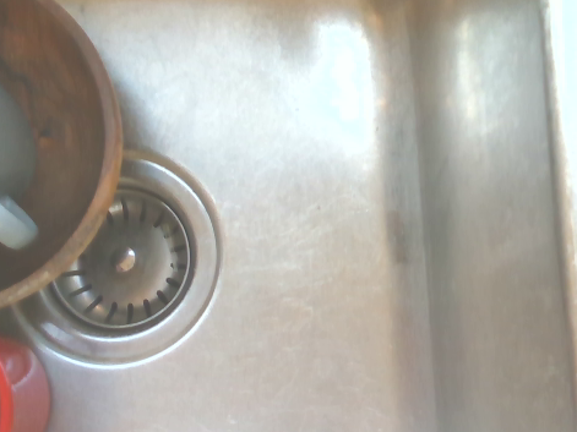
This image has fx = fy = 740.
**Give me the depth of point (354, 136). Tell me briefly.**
The camera is 41.9 cm from point (354, 136).

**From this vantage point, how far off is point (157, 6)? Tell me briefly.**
Roughly 42.5 cm.

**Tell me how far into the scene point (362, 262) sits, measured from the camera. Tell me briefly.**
About 41.2 cm from the camera.

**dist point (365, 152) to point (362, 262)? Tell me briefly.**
Close to 6.2 cm.

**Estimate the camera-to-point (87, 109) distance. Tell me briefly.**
Roughly 39.2 cm.

